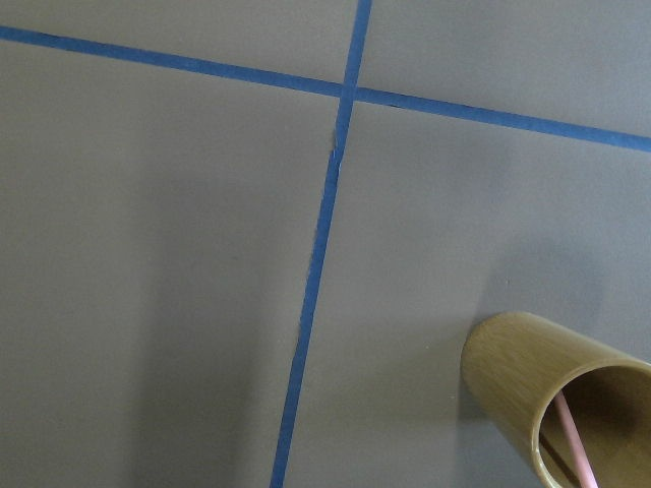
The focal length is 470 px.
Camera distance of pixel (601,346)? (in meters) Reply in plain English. 0.257 m, roughly.
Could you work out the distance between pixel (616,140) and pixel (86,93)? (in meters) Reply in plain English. It comes to 0.400 m.
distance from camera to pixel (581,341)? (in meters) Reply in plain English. Approximately 0.269 m.
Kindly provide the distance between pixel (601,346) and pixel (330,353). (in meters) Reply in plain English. Roughly 0.183 m in a straight line.
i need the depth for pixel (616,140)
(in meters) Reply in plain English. It's about 0.351 m away.
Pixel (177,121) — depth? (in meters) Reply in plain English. 0.355 m.
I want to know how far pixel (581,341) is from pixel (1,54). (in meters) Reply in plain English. About 0.449 m, straight-line.
